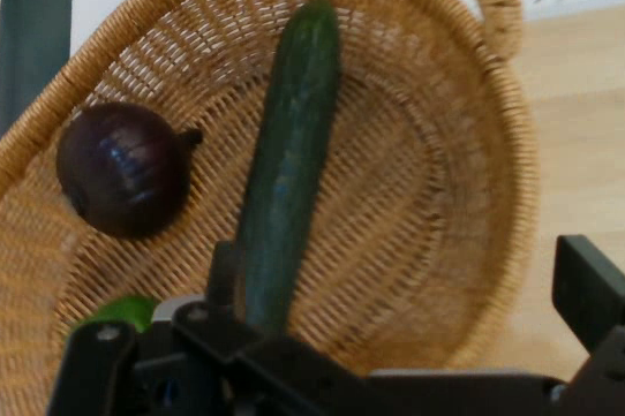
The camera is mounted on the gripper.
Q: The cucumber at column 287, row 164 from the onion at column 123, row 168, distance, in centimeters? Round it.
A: Looks like 9 centimeters.
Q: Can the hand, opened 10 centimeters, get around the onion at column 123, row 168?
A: Yep.
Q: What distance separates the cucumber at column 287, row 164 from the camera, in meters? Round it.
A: I'd say 0.36 meters.
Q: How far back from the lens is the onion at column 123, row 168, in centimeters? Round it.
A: Estimated at 37 centimeters.
